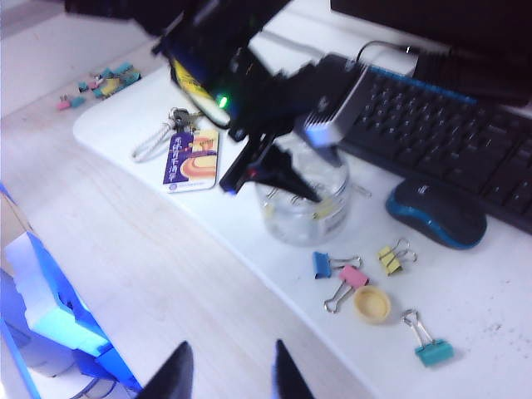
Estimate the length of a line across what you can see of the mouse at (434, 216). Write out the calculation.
Physical size: about 5.4 cm
Edges: (425, 234), (451, 188)
Apparent size = sqrt((451 - 425)^2 + (234 - 188)^2) = 53 px
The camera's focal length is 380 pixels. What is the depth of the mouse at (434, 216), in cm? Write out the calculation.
Distance = focal length * physical size / apparent size = 380 * 5.4 / 53 = 38.7 cm
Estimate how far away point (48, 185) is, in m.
0.60
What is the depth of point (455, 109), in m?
0.46
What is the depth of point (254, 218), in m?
0.44
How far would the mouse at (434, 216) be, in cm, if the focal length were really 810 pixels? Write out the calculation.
Distance = focal length * physical size / apparent size = 810 * 5.4 / 53 = 82.5 cm
